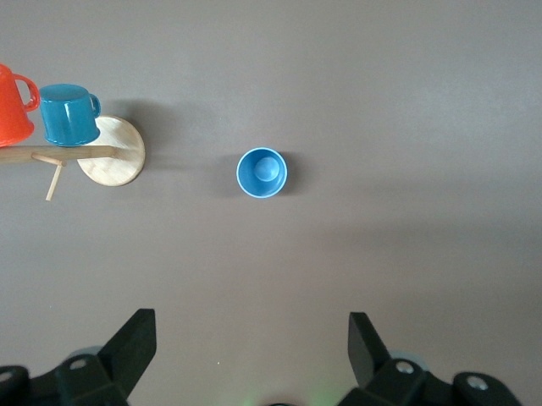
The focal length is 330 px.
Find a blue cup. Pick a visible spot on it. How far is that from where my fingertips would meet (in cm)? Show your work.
Where the fingertips would meet: pixel (253, 330), depth ≈ 16.4 cm
Blue cup: pixel (70, 110), depth ≈ 46.0 cm
Forward = object depth − fingertip depth = 46.0 − 16.4 = 29.6 cm
Right of the fingertips ≈ -27.7 cm
Down from the fingertips ≈ -19.9 cm
Total distance = √(forward² + right² + down²) = √(29.6² + (-27.7)² + (-19.9)²) = 45.2 cm
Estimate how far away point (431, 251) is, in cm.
62.6
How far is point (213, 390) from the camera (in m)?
0.706
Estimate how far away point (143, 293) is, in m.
0.673
